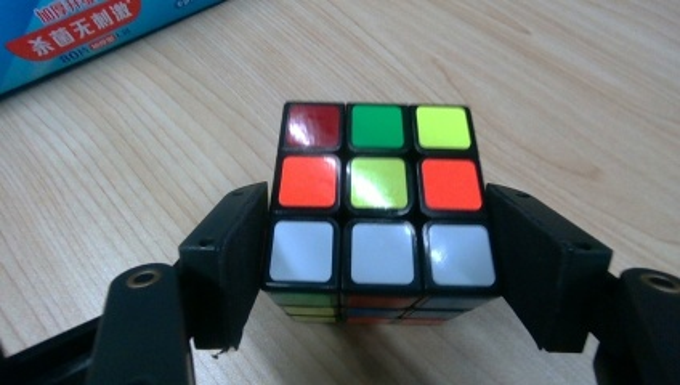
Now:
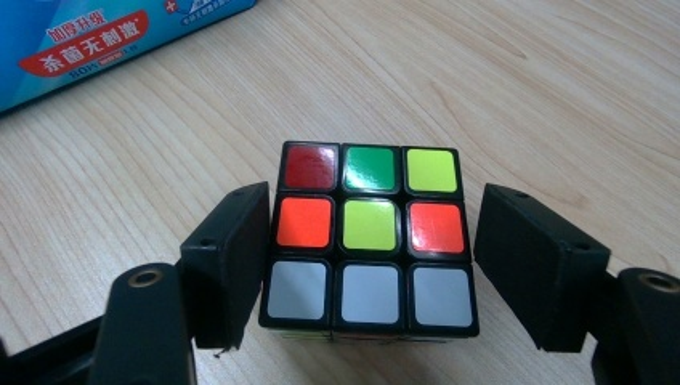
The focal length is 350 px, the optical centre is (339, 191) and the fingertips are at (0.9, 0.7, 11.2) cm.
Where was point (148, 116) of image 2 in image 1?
[142, 99]
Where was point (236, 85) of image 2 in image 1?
[233, 67]
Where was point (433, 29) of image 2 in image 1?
[433, 8]
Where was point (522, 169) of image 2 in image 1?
[531, 142]
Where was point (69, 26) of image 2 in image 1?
[58, 6]
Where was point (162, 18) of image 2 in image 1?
[156, 0]
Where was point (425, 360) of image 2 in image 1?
[440, 339]
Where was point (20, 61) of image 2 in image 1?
[7, 43]
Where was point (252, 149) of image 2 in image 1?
[250, 130]
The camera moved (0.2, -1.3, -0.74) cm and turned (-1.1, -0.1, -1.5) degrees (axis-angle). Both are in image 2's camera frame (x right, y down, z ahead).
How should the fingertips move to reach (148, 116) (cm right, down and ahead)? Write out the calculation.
Match in image 1: (142, 99)
Lens distortion: small
Without the rotation = (142, 99) rotated by (1.1, 0.1, 1.5) degrees = (144, 87)
Disparity in y = 87 - 116 = -29 px
Pixels from centre = 87 - 191 = -104 px
Depth = (focal length * move down - pixels from centre * move ahead) / disparity = (350 * (-1.3) - (-104) * (-0.74)) / (-29) = (-455 - 76.96) / (-29) = -531.96 / (-29) = 18.3 cm
Right of the camera = (x - centre x) * depth / focal length = (148 - 339) * 18.3 / 350 = -10.0 cm
Down from the camera = (y - centre y) * depth / focal length = (116 - 191) * 18.3 / 350 = -3.9 cm
From the fingertips = (right, down, depth) - fingertips = (-10.0, -3.9, 18.3) - (0.9, 0.7, 11.2) = (-10.9, -4.6, 7.1) cm
Between the fingers? no
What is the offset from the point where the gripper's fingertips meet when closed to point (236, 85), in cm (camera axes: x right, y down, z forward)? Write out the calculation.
Match in image 1: (233, 67)
Lens distortion: small
Without the rotation = (233, 67) rotated by (1.1, 0.1, 1.5) degrees = (236, 57)
Disparity in y = 57 - 85 = -28 px
Pixels from centre = 57 - 191 = -134 px
Depth = (focal length * move down - pixels from centre * move ahead) / disparity = (350 * (-1.3) - (-134) * (-0.74)) / (-28) = (-455 - 99.16) / (-28) = -554.16 / (-28) = 19.8 cm
Right of the camera = (x - centre x) * depth / focal length = (236 - 339) * 19.8 / 350 = -5.8 cm
Down from the camera = (y - centre y) * depth / focal length = (85 - 191) * 19.8 / 350 = -6.0 cm
From the fingertips = (right, down, depth) - fingertips = (-5.8, -6.0, 19.8) - (0.9, 0.7, 11.2) = (-6.7, -6.7, 8.6) cm
Between the fingers? no
